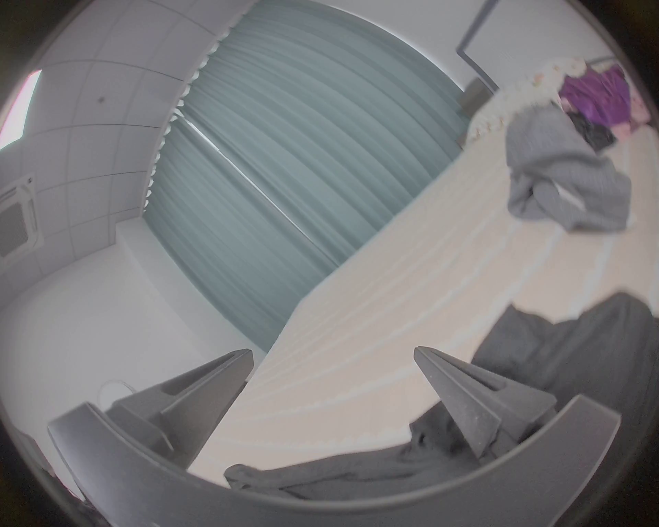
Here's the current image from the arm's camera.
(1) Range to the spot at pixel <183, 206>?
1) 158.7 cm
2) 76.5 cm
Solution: 1
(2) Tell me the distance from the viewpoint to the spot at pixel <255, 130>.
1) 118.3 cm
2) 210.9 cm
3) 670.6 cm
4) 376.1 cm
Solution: 1
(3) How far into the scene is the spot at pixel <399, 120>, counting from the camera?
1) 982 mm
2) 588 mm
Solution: 1
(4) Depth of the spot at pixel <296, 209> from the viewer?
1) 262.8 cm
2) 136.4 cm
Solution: 2
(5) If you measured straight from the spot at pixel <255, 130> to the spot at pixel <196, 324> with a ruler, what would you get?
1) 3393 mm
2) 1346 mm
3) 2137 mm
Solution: 3
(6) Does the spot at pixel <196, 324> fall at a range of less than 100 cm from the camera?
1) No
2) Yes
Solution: 1
